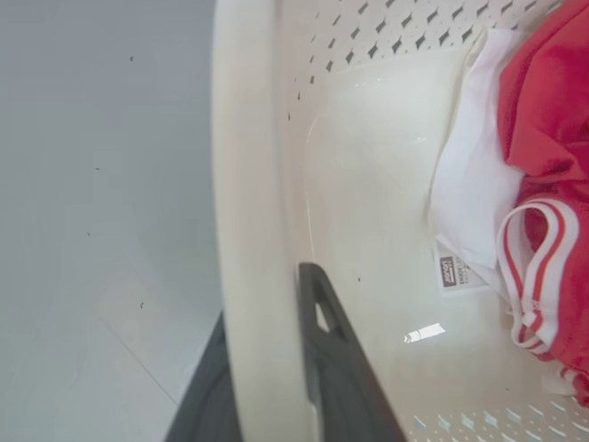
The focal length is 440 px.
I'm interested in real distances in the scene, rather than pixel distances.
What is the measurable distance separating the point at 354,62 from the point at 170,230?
0.403 ft

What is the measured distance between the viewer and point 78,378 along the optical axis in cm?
22.3

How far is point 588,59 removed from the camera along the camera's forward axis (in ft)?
0.60

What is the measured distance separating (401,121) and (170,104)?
118 mm

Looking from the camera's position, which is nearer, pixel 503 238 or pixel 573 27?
pixel 573 27

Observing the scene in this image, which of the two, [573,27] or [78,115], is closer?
[573,27]

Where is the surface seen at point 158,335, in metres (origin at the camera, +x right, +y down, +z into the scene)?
(-0.070, 0.059, 0.225)

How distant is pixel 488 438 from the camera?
0.19 metres

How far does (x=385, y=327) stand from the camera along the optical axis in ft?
0.73

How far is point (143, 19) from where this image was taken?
8.56 inches

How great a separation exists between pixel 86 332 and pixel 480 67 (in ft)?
0.78

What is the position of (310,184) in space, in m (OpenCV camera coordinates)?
(0.008, -0.018, 0.217)

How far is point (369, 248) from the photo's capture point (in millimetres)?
222

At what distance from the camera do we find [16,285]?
0.22 metres

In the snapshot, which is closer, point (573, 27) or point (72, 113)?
point (573, 27)

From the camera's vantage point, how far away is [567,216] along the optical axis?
192mm

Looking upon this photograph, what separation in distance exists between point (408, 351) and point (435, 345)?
14 millimetres

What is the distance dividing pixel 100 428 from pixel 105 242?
0.10m

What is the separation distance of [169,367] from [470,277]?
0.16 meters

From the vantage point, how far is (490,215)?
0.702 feet

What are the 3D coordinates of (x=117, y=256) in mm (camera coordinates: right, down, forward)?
(-91, 18, 222)
